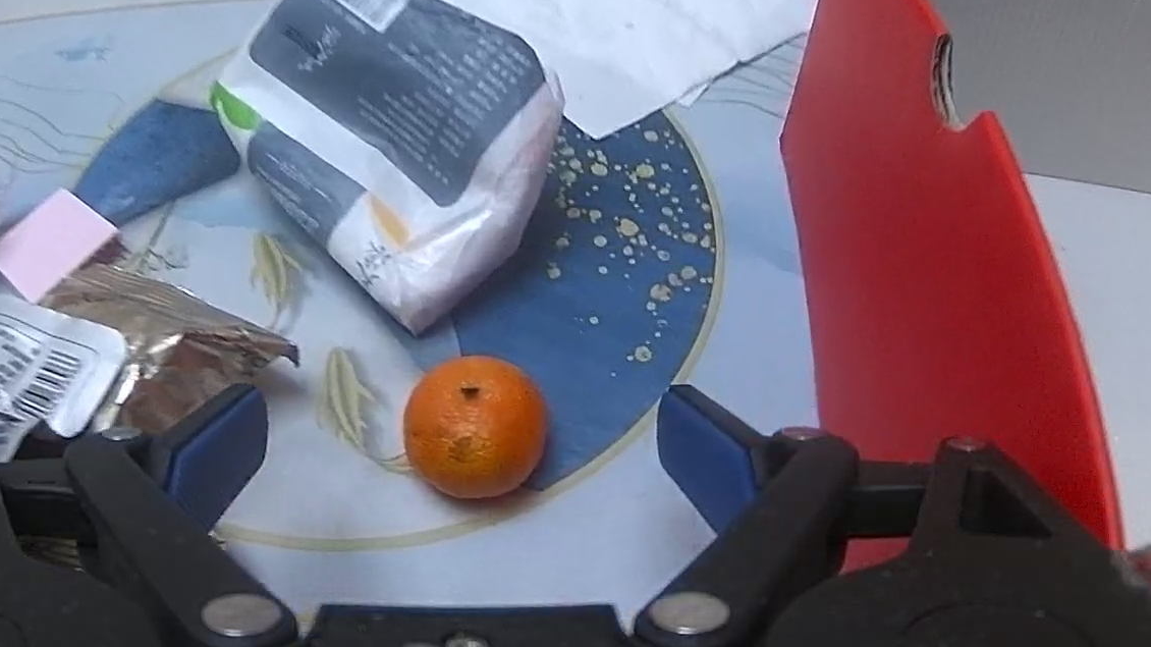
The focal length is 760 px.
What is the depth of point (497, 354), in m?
0.222
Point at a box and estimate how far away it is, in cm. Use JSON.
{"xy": [943, 236], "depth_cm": 13.6}
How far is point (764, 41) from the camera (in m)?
0.322
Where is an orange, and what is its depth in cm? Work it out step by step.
Pixel: (475, 425)
Endpoints: (401, 428), (548, 428)
Apparent size = 548 - 401 = 147 px
Actual size ≈ 3.6 cm
Depth = focal length · actual size / apparent size = 760 · 3.6 / 147 = 18.6 cm
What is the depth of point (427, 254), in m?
0.217
